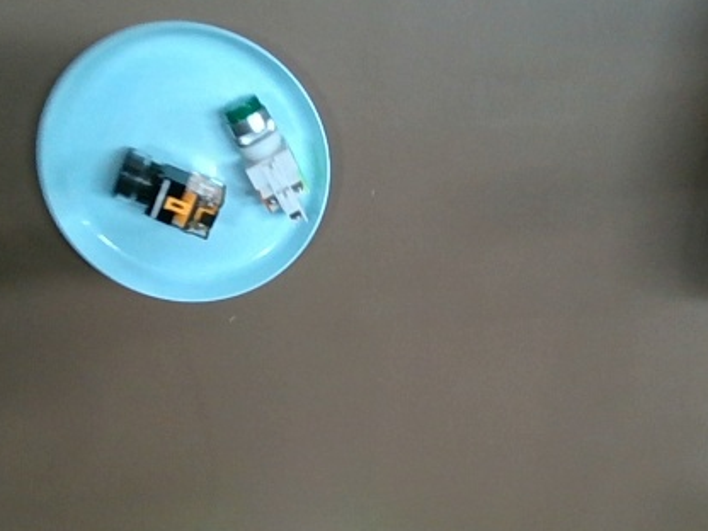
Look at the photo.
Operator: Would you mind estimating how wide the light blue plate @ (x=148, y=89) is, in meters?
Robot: Approximately 0.185 meters
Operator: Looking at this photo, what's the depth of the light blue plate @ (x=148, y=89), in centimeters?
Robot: Approximately 40.7 centimeters
